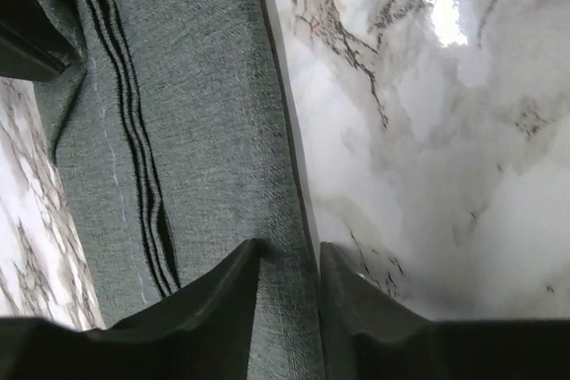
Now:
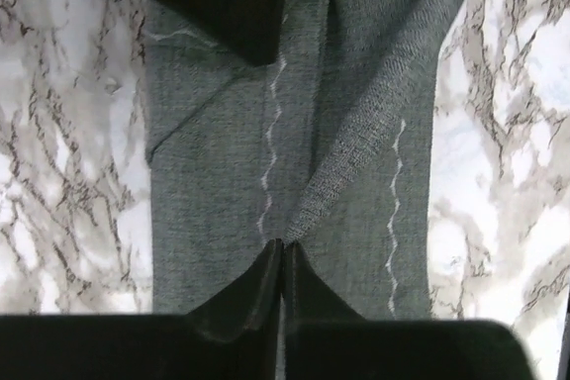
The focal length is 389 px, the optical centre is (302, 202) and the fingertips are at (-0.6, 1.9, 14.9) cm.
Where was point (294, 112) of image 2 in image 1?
[109, 107]
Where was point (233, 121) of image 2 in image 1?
[91, 127]
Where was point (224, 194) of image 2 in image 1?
[102, 193]
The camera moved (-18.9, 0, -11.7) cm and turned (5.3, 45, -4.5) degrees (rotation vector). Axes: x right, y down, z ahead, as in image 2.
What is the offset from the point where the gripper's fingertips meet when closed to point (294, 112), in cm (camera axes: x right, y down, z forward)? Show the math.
Match in image 1: (109, 107)
Lens distortion: small
Without the rotation = (109, 107) rotated by (-5.3, -45, 4.5) degrees = (-765, -43)
Disparity in x = -765 - 294 = -1059 px
Pixels from centre = -765 - 302 = -1067 px
Depth = (focal length · move right - pixels from centre · move ahead) / disparity = (389 · (-18.9) - (-1067) · (-11.7)) / (-1059) = (-7352.1 - 12483.9) / (-1059) = -19836 / (-1059) = 18.7 cm
Right of the camera = (x - centre x) · depth / focal length = (294 - 302) · 18.7 / 389 = -0.4 cm
Down from the camera = (y - centre y) · depth / focal length = (112 - 202) · 18.7 / 389 = -4.3 cm
From the fingertips = (right, down, depth) - fingertips = (-0.4, -4.3, 18.7) - (-0.6, 1.9, 14.9) = (0.2, -6.2, 3.8) cm
Is that point where the fingertips would close? no
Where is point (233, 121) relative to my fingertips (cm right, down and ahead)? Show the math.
Match in image 1: (91, 127)
Lens distortion: small
Without the rotation = (91, 127) rotated by (-5.3, -45, 4.5) degrees = (-922, -18)
Disparity in x = -922 - 233 = -1155 px
Pixels from centre = -922 - 302 = -1224 px
Depth = (focal length · move right - pixels from centre · move ahead) / disparity = (389 · (-18.9) - (-1224) · (-11.7)) / (-1155) = (-7352.1 - 14320.8) / (-1155) = -21672.9 / (-1155) = 18.8 cm
Right of the camera = (x - centre x) · depth / focal length = (233 - 302) · 18.8 / 389 = -3.3 cm
Down from the camera = (y - centre y) · depth / focal length = (121 - 202) · 18.8 / 389 = -3.9 cm
From the fingertips = (right, down, depth) - fingertips = (-3.3, -3.9, 18.8) - (-0.6, 1.9, 14.9) = (-2.7, -5.8, 3.9) cm
Is that point where the fingertips would close? no
